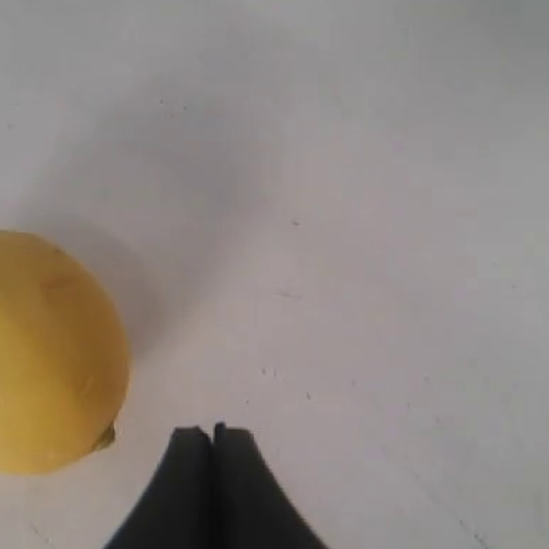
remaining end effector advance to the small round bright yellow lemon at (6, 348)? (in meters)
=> 0.05 m
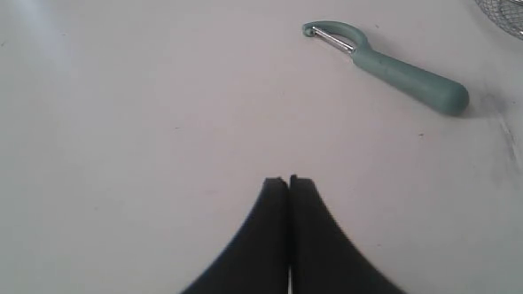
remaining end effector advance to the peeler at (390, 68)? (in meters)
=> 0.21 m
